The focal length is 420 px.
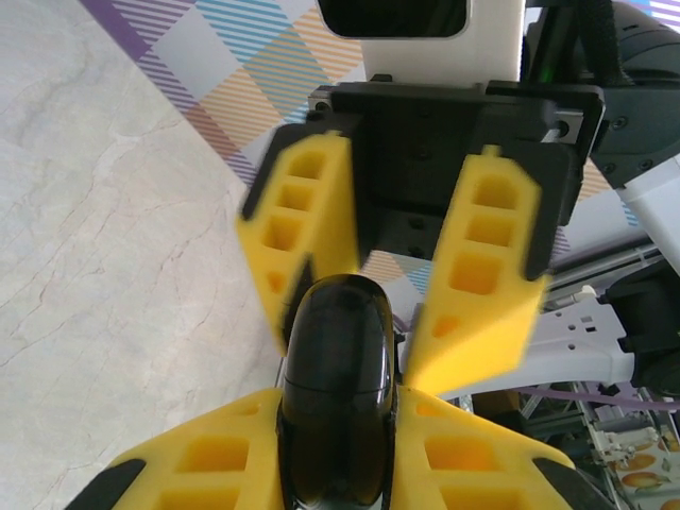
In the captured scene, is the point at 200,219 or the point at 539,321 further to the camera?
the point at 200,219

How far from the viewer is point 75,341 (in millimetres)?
314

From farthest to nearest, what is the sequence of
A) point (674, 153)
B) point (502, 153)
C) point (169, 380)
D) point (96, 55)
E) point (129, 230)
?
1. point (96, 55)
2. point (129, 230)
3. point (169, 380)
4. point (674, 153)
5. point (502, 153)

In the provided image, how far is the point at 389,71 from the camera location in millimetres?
144

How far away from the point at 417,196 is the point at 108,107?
40.9cm

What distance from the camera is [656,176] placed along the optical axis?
217 millimetres

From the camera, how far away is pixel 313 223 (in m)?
0.12

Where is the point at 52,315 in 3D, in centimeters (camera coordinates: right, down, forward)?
(-20.9, 4.4, 30.7)

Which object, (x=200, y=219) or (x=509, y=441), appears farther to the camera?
(x=200, y=219)

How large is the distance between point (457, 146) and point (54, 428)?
12.22 inches

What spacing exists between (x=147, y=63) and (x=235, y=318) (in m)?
0.38

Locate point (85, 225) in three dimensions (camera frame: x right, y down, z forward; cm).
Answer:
(-21.5, -2.6, 35.8)

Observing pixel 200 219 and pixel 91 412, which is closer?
pixel 91 412

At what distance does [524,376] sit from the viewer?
0.38 metres

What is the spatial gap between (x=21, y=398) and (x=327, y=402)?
297 mm

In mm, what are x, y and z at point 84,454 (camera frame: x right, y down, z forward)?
(-174, 138, 287)

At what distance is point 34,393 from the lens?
0.911 feet

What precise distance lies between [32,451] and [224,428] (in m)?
0.28

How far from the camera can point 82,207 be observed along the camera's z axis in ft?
1.19

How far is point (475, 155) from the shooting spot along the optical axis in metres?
0.11

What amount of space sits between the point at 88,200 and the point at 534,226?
38.3cm

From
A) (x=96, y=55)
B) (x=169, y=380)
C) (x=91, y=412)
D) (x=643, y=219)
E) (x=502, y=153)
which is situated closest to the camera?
(x=502, y=153)

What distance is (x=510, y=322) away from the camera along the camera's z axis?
0.307 feet
